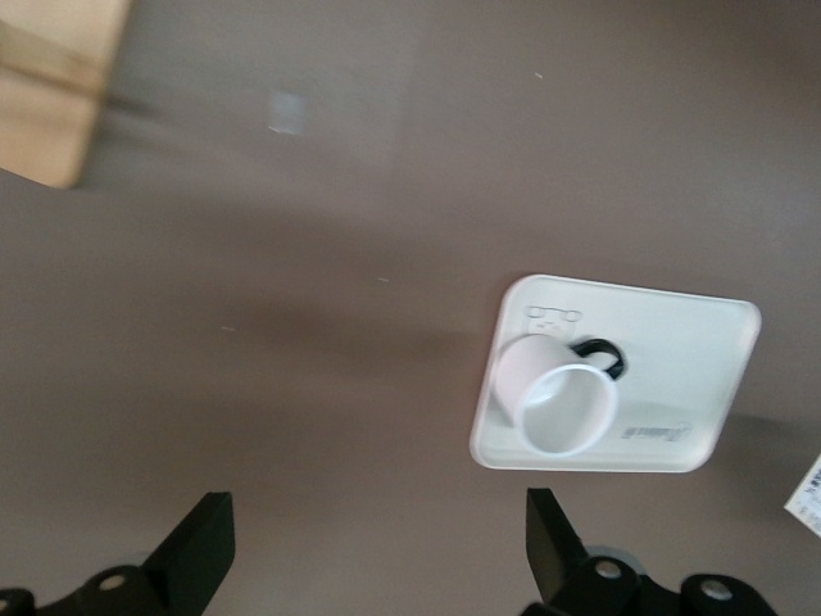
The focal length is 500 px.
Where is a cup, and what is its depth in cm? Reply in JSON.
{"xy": [557, 398], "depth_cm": 52.9}
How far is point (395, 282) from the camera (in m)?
0.463
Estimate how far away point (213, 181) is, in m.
0.405
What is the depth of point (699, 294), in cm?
53.4
